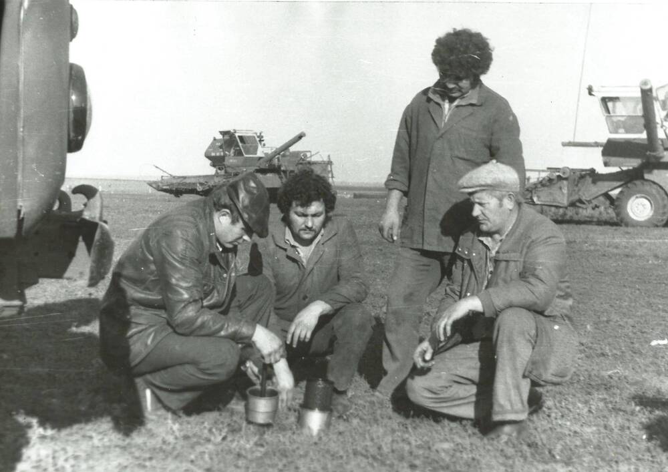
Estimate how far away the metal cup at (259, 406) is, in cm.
329.3
